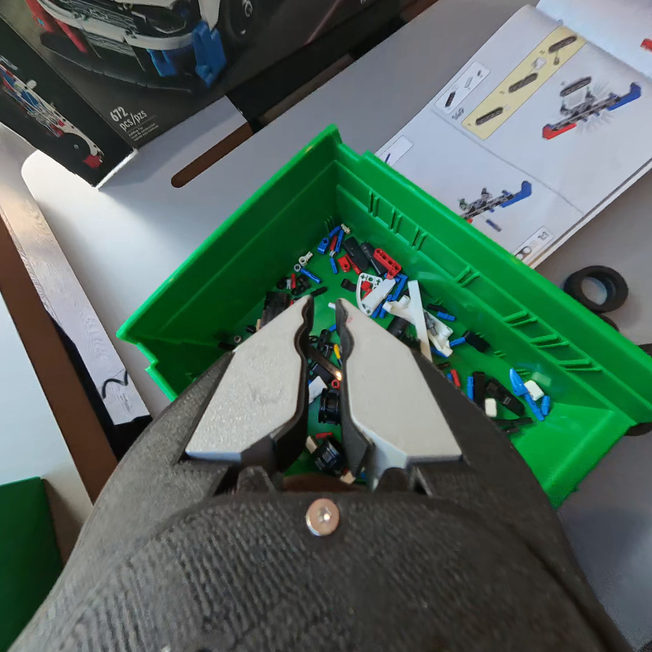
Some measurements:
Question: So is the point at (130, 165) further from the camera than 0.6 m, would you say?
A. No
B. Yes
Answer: A

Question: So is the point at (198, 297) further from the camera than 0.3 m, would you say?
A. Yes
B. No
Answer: B

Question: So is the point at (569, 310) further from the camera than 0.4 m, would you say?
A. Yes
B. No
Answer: B

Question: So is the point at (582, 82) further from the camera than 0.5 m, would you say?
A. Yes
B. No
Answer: B

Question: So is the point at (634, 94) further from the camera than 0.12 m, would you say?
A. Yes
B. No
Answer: A

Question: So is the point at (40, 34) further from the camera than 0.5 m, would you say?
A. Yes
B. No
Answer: B

